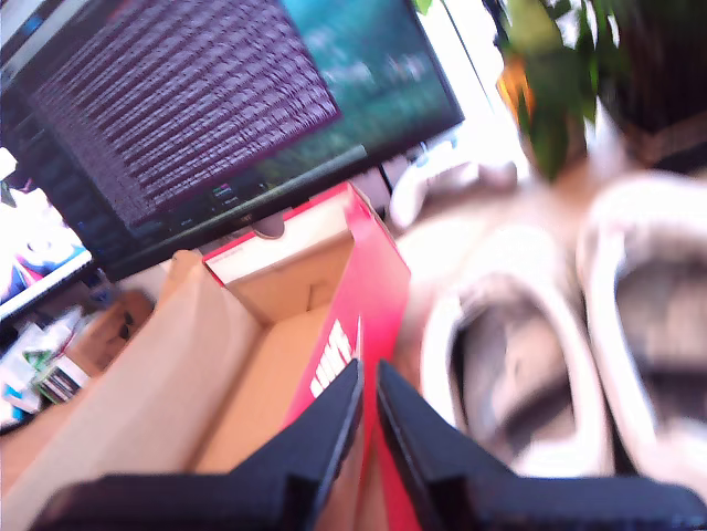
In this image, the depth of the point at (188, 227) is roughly 0.619 m.
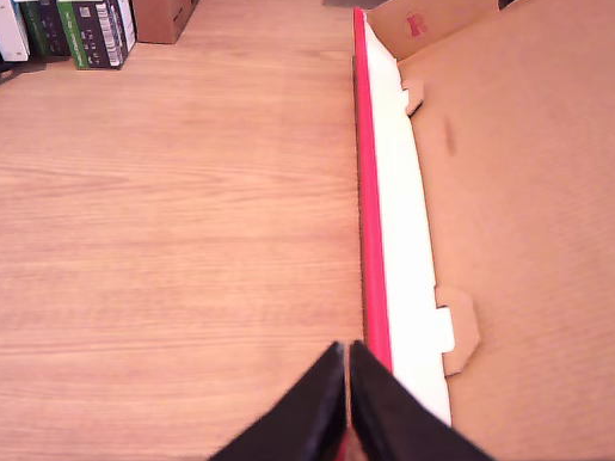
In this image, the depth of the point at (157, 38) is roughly 0.433 m.
